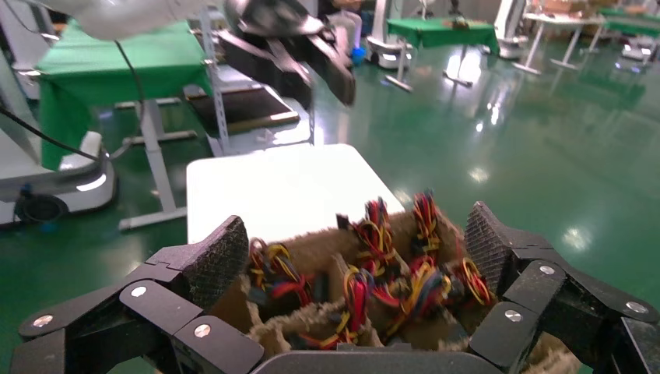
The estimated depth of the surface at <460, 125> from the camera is 9.1 ft.
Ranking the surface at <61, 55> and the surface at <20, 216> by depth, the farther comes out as the surface at <20, 216>.
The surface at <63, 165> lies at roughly 5.2 ft from the camera.
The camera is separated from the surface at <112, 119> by 8.8 ft.
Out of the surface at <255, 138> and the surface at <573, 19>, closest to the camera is the surface at <255, 138>.
